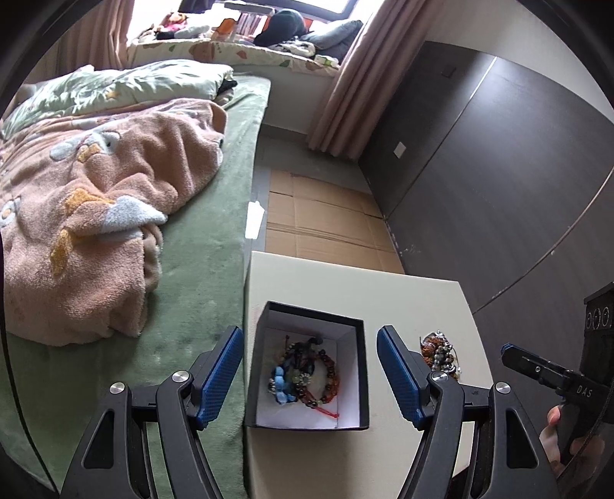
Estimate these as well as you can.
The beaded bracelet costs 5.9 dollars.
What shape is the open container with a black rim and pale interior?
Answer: Roughly square
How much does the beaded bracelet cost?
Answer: The beaded bracelet costs 5.9 dollars.
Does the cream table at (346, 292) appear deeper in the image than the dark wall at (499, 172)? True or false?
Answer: False.
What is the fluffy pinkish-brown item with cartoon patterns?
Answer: A blanket
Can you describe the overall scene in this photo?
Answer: A bedroom is seen from above a cream table, with black and blue gripper jaws in the foreground. An open box with beaded jewelry sits on the table, and more beads lie beside it. A bed with a fluffy blanket is on the left, and there is a cluttered window ledge at the back.
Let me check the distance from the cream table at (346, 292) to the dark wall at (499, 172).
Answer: 82.0 centimeters.
